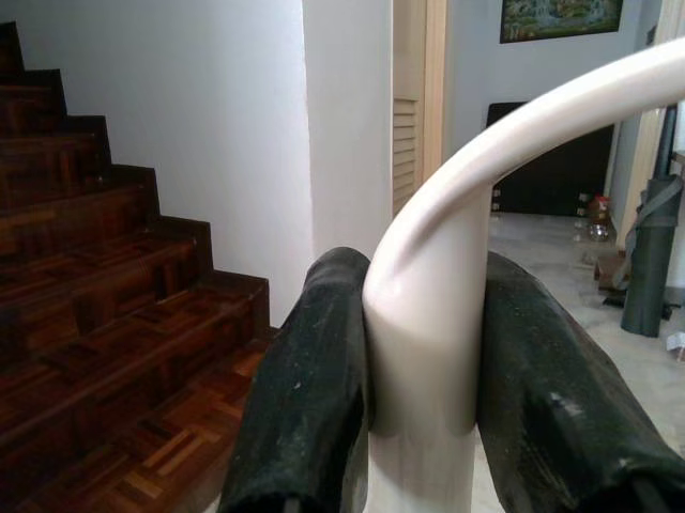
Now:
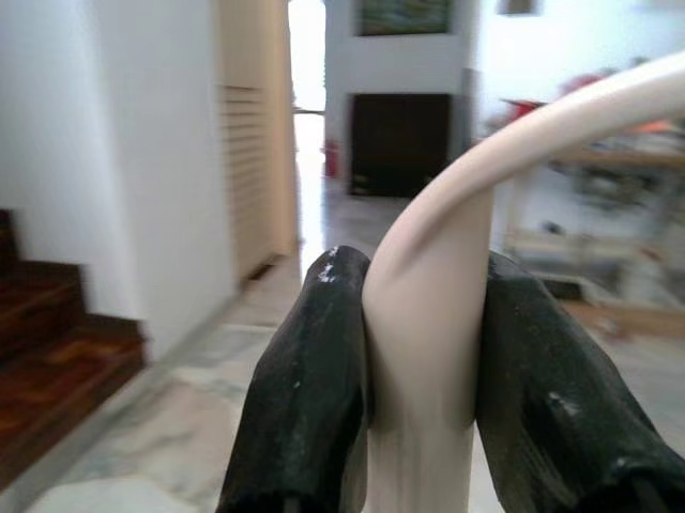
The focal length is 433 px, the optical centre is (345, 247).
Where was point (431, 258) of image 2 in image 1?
moved
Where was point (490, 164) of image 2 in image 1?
on the gripper
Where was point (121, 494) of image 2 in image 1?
out of view
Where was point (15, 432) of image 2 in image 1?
[219, 446]
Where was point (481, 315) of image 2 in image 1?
on the gripper
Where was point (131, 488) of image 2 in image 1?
out of view
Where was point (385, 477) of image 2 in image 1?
moved
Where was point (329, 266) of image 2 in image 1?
on the gripper
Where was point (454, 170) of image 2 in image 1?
on the gripper
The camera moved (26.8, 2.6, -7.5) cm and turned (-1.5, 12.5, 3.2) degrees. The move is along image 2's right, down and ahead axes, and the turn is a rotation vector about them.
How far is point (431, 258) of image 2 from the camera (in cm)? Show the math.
In image 1: it moved, so can't triangulate
Depth by eye ~ 6.3 cm
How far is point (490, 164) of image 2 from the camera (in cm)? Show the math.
In image 1: it moves with the camera, so can't triangulate
Depth by eye ~ 5.5 cm
